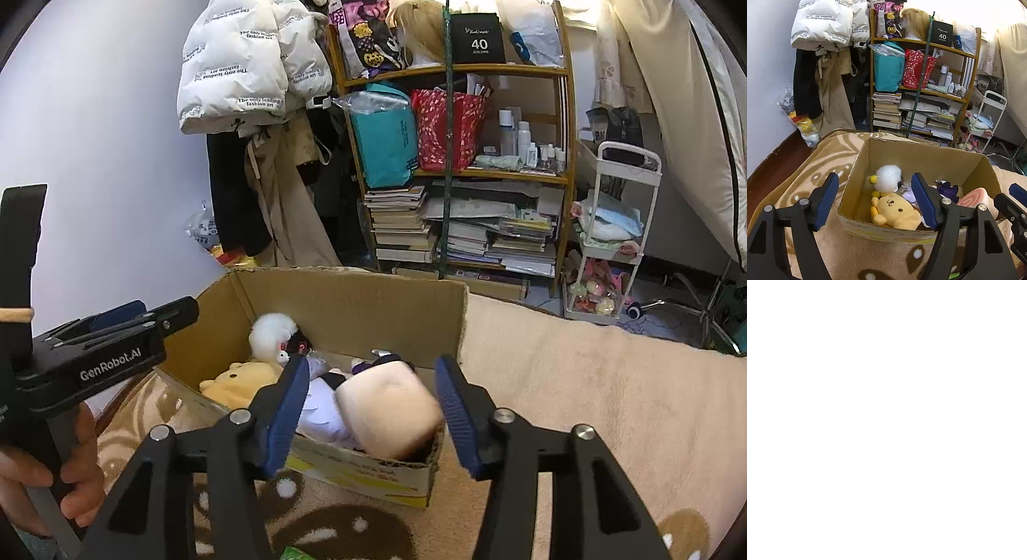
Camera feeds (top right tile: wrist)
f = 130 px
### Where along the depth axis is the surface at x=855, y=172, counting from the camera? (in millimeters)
172 millimeters

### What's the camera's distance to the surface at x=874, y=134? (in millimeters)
442 millimeters

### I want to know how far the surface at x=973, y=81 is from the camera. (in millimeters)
661 millimeters

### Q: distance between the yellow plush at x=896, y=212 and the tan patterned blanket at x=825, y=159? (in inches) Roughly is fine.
10 inches

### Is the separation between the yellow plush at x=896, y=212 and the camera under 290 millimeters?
yes

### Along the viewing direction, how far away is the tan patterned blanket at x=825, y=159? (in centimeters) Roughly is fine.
34 centimeters

